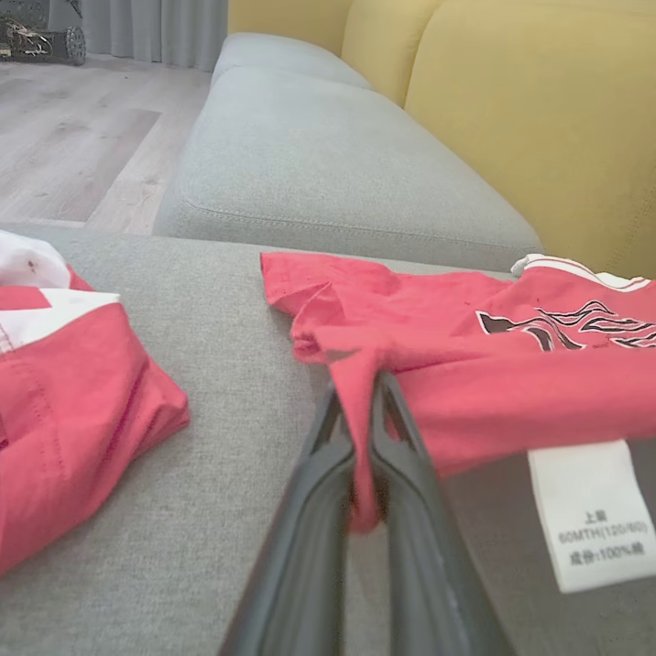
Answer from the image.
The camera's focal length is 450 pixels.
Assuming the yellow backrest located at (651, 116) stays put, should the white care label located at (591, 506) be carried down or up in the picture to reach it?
up

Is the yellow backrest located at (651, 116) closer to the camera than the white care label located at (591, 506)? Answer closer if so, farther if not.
farther

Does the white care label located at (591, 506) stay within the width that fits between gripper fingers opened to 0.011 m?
No

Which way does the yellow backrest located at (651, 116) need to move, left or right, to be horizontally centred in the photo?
left

